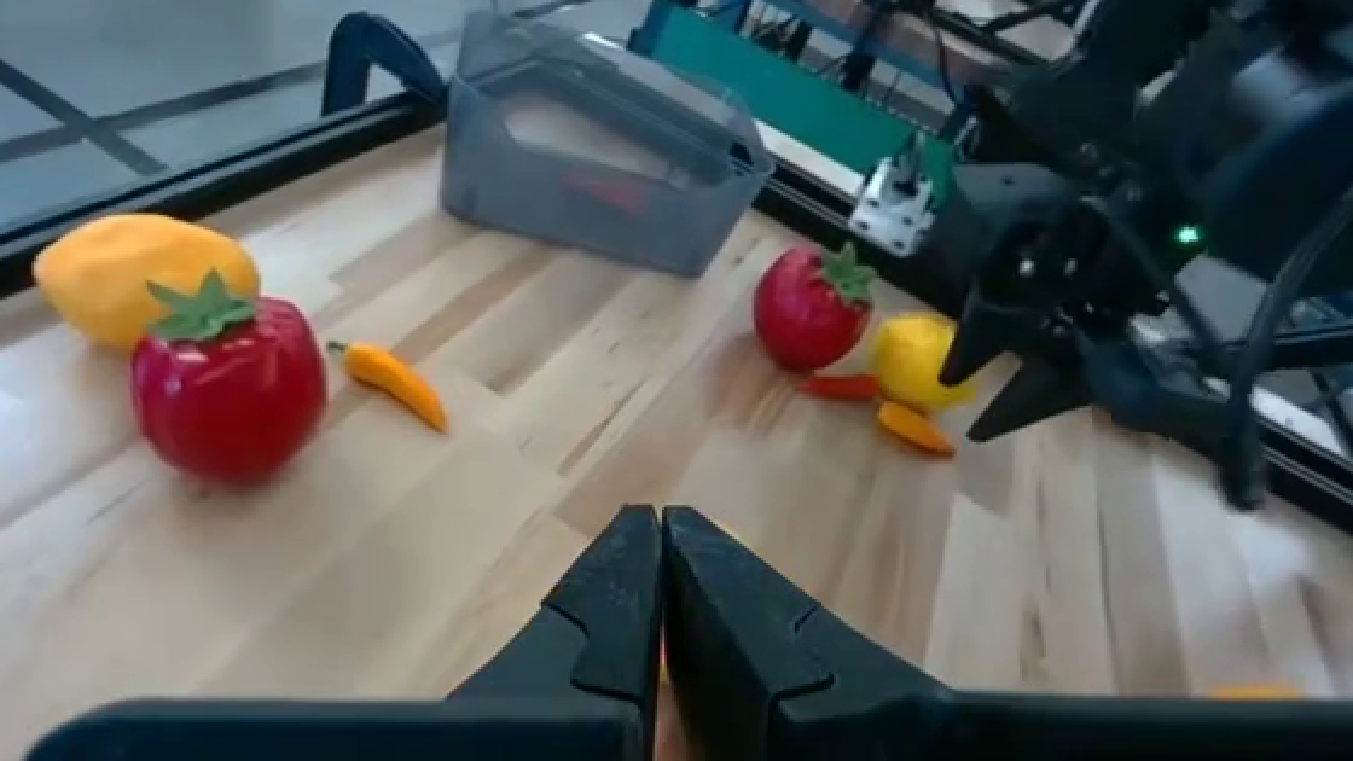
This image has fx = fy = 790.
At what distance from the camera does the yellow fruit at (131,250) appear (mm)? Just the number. 291
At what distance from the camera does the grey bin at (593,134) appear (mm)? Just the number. 611
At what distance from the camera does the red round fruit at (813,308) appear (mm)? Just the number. 435
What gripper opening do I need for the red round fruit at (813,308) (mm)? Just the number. 65
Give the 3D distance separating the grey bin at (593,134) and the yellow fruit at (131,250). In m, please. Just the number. 0.395
